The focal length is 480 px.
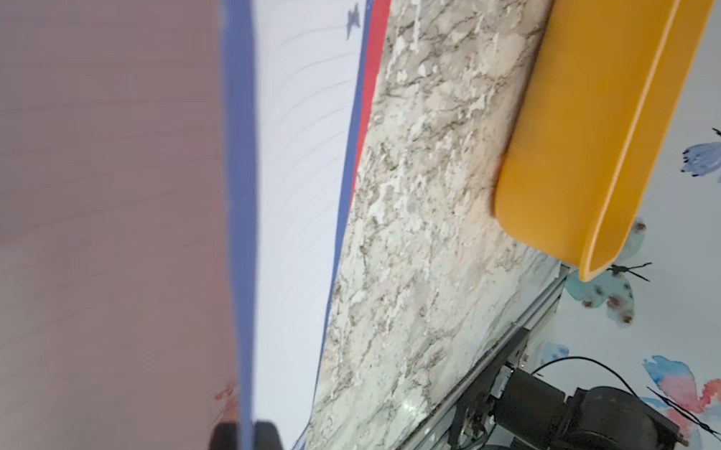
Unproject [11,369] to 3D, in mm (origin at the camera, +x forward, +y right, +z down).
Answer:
(106, -85, 34)

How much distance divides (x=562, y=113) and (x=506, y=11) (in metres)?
0.084

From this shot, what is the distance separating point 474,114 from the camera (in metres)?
0.325

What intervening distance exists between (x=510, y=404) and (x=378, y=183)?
1.315 ft

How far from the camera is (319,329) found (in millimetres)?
242

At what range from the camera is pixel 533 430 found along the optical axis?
560mm

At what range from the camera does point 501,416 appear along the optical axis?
0.577 metres

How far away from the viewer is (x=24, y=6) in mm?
80

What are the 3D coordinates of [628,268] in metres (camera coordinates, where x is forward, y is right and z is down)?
(0.832, 0.368, 0.051)

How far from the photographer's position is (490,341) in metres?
0.571

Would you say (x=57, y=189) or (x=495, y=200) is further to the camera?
(x=495, y=200)

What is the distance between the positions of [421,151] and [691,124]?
0.621 m

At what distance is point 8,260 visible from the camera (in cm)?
9.5

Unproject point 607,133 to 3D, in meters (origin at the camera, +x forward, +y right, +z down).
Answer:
(0.348, 0.147, -0.056)

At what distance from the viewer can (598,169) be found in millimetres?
353

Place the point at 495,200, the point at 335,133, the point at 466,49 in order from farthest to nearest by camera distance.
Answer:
the point at 495,200 → the point at 466,49 → the point at 335,133

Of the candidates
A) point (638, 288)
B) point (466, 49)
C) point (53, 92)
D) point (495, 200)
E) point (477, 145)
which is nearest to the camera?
point (53, 92)

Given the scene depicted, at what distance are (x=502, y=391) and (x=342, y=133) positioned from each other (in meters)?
0.480

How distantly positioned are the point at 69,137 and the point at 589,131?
33.2 cm

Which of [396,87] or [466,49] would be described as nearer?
[396,87]

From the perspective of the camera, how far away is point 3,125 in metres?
0.084

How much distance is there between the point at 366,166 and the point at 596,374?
30.48 inches

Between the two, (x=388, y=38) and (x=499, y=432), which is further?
(x=499, y=432)
